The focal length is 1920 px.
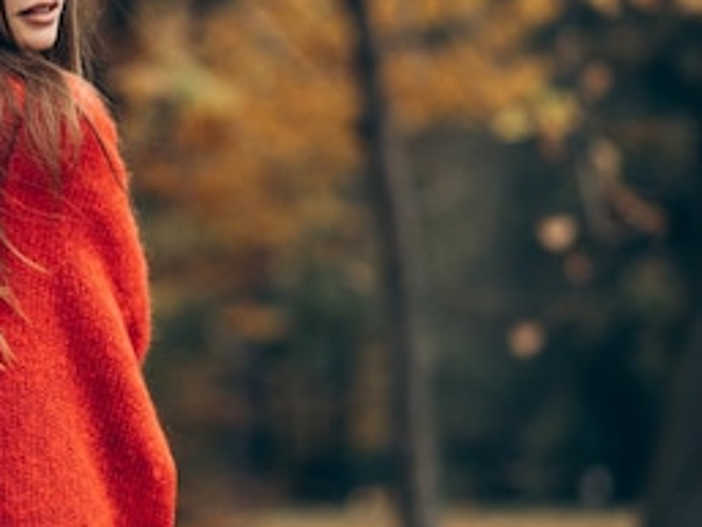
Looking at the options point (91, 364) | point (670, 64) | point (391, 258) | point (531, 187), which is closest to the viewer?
point (91, 364)

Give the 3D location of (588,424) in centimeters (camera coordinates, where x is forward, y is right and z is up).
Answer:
(2280, 278, -189)

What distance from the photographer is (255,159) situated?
15.4 meters

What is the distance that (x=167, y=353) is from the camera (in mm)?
15207

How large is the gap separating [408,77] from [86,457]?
8.92 metres

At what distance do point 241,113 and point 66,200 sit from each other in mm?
9059

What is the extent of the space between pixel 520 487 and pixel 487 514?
2.80m

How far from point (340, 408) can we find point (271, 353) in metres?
1.12

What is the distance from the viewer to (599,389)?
892 inches

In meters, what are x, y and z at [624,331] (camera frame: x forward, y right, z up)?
(21.67, 3.03, -0.76)

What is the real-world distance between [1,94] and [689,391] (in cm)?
942

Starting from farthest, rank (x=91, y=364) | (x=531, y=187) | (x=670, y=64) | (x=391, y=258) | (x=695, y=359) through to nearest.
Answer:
(x=531, y=187) > (x=670, y=64) > (x=695, y=359) > (x=391, y=258) > (x=91, y=364)

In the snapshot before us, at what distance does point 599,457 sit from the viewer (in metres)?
22.9

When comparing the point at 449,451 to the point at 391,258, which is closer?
the point at 391,258

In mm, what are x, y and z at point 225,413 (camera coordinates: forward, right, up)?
(15491, -1014, -1213)

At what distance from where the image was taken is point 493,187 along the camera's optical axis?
23.2 metres

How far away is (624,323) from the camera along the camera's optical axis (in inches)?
842

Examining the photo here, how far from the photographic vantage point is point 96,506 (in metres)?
2.42

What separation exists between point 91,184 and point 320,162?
592 inches

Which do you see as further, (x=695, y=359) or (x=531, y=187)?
(x=531, y=187)

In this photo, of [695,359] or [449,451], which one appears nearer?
[695,359]

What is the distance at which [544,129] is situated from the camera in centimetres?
764

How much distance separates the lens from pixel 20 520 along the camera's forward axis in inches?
92.1
